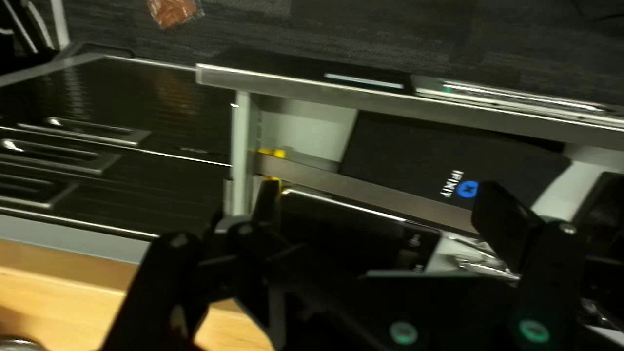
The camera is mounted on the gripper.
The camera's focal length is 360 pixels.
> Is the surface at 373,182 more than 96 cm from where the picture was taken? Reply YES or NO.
NO.
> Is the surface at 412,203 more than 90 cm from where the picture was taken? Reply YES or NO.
NO.
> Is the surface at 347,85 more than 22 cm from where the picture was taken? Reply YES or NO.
YES.
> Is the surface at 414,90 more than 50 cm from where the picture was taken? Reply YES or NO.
NO.
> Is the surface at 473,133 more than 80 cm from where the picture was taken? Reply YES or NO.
NO.
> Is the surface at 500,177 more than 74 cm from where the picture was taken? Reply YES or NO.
NO.
